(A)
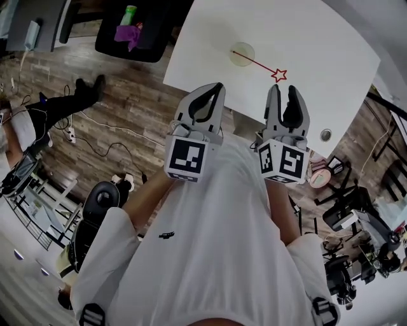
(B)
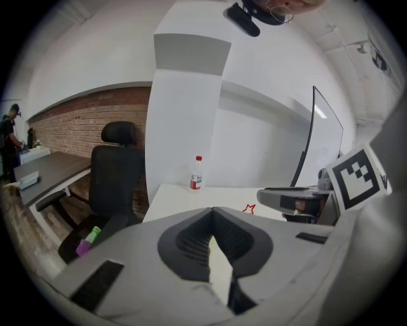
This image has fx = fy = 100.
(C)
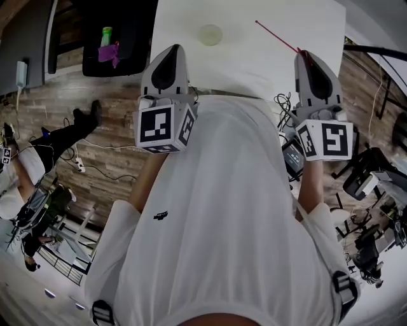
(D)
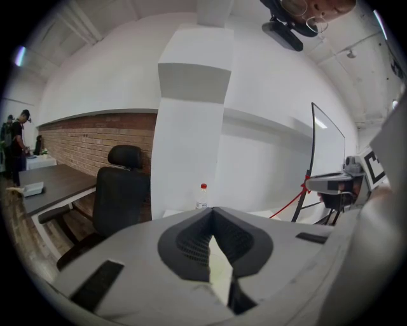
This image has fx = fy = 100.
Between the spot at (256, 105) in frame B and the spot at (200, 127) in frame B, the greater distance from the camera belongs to the spot at (256, 105) in frame B.
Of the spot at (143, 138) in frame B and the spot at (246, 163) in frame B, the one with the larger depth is the spot at (246, 163) in frame B.
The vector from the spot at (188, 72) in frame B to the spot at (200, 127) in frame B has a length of 13.0 inches.
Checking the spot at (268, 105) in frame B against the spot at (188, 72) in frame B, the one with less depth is the spot at (188, 72) in frame B.
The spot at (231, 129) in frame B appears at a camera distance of 28.5 inches.
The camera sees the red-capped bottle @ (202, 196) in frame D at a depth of 19.3 inches.
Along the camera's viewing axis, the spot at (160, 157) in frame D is 21.1 inches out.
